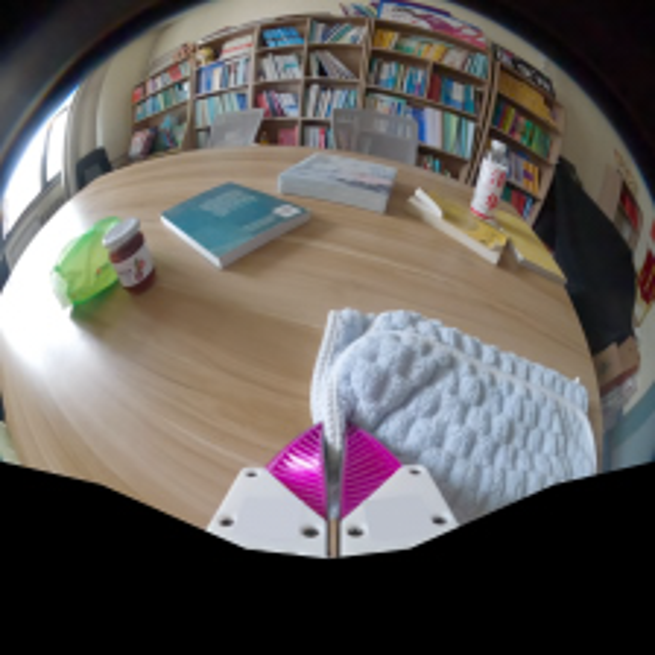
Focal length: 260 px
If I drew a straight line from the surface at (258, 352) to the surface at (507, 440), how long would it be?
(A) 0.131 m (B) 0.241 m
B
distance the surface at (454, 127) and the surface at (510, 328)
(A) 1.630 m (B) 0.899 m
A
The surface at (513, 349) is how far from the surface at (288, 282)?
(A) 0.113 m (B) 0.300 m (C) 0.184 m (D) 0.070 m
B
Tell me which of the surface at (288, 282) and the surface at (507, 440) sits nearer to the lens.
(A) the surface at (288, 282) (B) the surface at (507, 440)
B
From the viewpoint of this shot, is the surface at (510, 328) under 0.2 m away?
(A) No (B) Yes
A
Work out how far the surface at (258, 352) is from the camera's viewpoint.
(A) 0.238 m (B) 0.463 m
A
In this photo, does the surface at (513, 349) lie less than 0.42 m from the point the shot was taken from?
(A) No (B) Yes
B
